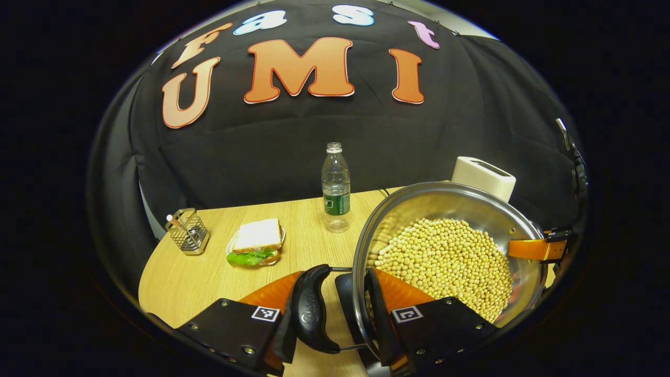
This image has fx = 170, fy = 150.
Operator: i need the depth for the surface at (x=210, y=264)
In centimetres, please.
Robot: The surface at (x=210, y=264) sits about 19.3 centimetres away.
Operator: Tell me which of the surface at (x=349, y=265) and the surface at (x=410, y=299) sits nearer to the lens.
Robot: The nearer one is the surface at (x=410, y=299).
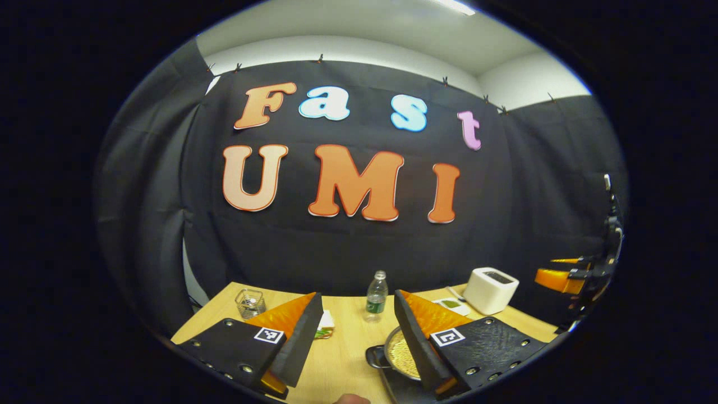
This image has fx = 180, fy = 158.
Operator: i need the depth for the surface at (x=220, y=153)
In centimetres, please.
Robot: The surface at (x=220, y=153) sits about 53.1 centimetres away.
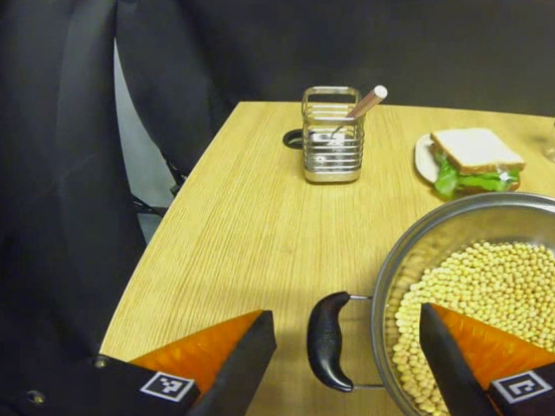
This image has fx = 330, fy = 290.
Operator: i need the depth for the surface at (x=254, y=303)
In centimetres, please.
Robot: The surface at (x=254, y=303) sits about 27.2 centimetres away.
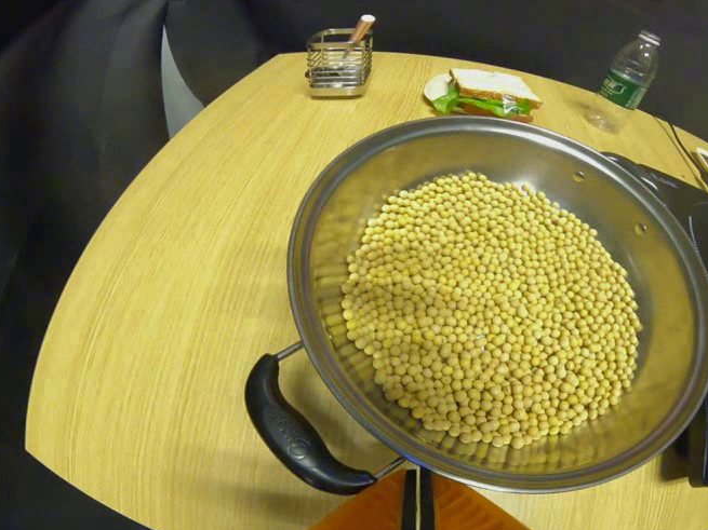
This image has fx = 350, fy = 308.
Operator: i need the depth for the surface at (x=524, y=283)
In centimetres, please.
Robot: The surface at (x=524, y=283) sits about 21.5 centimetres away.
